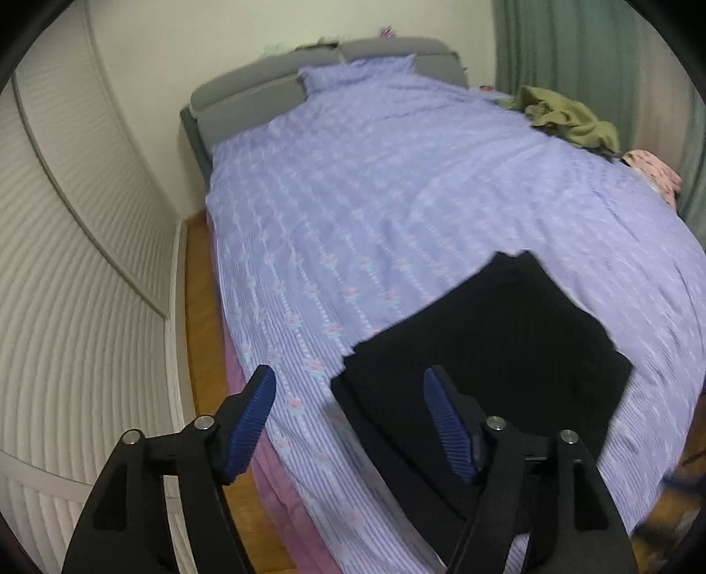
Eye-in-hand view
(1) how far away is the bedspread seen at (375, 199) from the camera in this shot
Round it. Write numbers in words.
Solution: fifty-nine centimetres
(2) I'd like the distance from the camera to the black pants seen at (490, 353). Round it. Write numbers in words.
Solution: twenty-five centimetres
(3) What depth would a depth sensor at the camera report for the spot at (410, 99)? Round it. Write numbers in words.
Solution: one hundred centimetres
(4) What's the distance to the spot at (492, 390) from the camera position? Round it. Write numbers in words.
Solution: twenty-three centimetres
